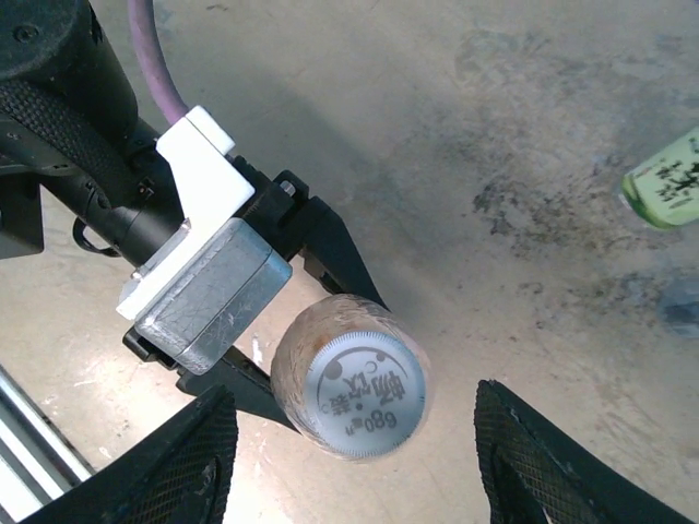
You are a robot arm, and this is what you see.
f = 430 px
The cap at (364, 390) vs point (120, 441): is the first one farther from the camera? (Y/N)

N

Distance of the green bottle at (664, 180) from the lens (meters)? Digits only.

0.311

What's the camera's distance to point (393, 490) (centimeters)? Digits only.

33.5

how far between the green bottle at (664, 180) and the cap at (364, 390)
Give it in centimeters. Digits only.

32.2

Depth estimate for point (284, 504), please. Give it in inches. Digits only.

13.1

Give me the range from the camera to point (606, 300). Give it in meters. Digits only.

0.367

